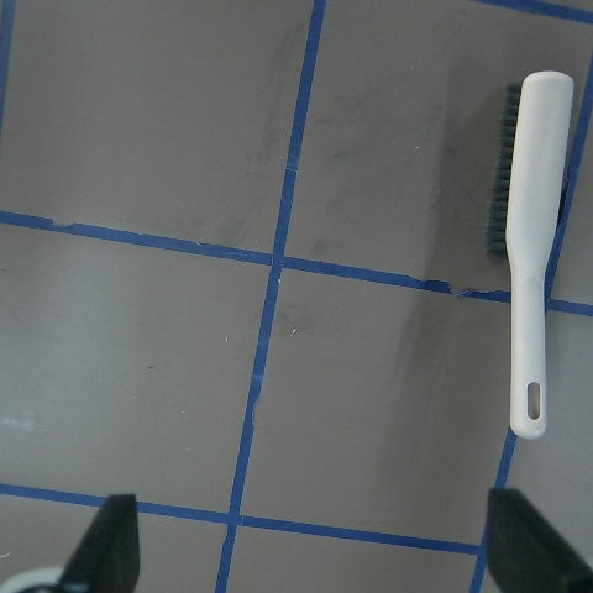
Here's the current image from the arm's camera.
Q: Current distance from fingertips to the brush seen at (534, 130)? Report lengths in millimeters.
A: Around 379 millimeters, I'd say.
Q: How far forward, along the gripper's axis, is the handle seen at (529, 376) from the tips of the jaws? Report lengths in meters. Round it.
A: 0.28 meters in the pointing direction.
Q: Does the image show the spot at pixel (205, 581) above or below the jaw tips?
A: In the image, the spot at pixel (205, 581) is below the jaw tips.
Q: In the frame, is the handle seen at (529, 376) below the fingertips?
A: No.
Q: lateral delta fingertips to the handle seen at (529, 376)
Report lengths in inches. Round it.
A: About 7 inches to the right, I think.
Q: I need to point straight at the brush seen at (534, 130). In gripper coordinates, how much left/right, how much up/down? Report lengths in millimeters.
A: The gripper should go 187 millimeters to the right and 156 millimeters up.
